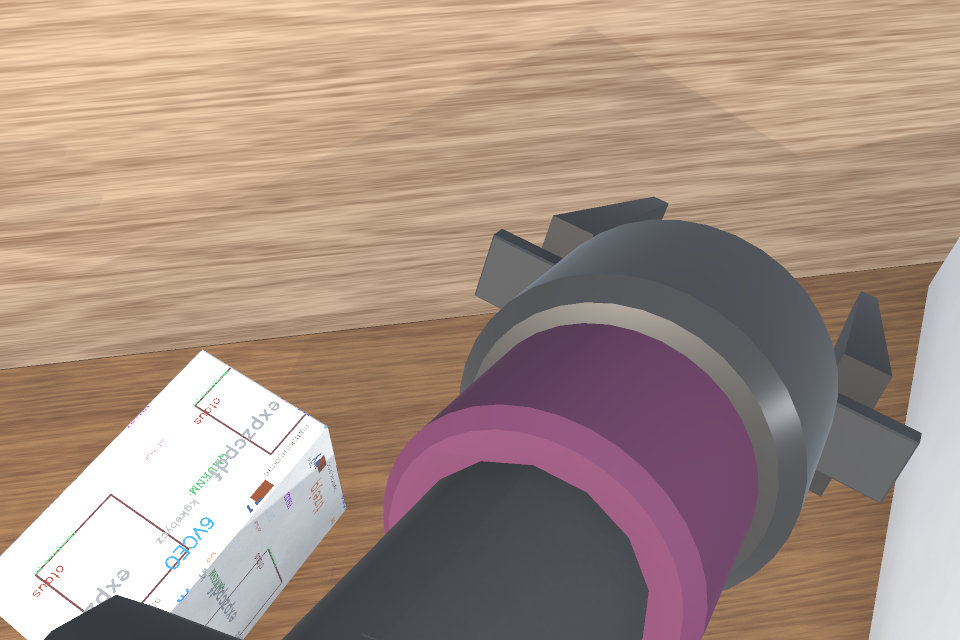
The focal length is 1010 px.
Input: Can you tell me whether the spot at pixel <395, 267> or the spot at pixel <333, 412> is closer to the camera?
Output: the spot at pixel <333, 412>
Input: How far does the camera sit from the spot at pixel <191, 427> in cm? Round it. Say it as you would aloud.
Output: thirty-nine centimetres
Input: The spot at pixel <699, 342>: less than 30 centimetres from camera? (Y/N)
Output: Y
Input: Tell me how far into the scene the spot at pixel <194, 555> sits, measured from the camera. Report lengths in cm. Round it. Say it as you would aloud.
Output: thirty-six centimetres
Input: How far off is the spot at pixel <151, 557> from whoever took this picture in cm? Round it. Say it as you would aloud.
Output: thirty-six centimetres
